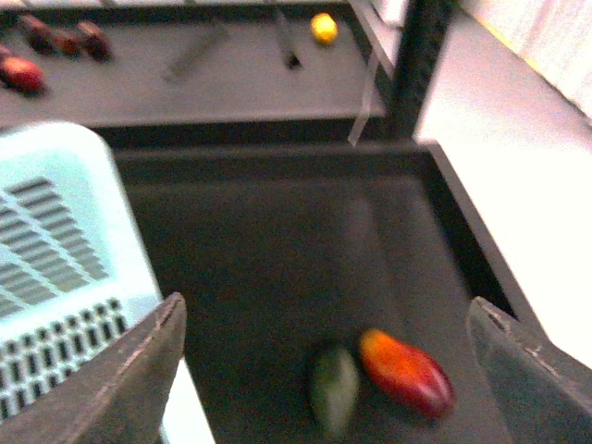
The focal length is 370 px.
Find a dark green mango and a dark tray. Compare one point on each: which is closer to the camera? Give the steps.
Dark green mango: at (333, 391), depth ≈ 41.2 cm
Dark tray: at (260, 251), depth ≈ 61.0 cm
Compare the depths: 41.2 < 61.0
Closer to the camera: dark green mango
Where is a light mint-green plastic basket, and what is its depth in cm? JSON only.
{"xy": [55, 213], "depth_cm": 28.3}
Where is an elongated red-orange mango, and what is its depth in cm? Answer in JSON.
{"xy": [407, 373], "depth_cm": 42.5}
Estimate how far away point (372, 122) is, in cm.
75.9
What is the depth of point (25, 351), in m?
0.336
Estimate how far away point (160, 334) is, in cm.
8.2
